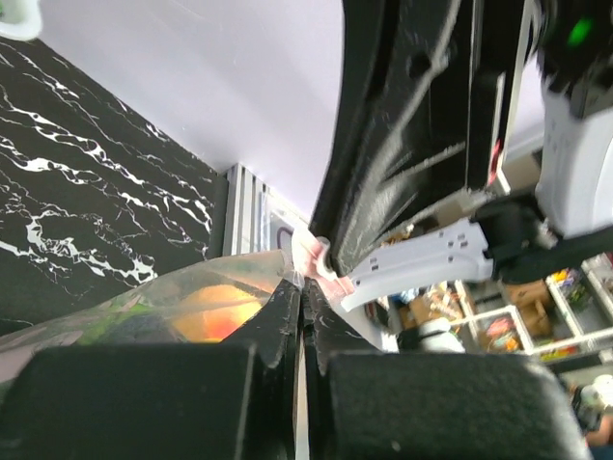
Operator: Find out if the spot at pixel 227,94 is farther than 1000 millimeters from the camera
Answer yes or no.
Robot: no
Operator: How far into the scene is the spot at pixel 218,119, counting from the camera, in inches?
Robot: about 25.4 inches
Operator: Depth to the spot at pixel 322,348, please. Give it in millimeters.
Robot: about 76 millimeters
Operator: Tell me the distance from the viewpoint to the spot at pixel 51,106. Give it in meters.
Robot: about 0.437 meters
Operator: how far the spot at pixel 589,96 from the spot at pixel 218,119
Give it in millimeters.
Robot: about 542 millimeters
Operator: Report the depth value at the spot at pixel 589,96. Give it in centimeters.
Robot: about 22.1 centimeters
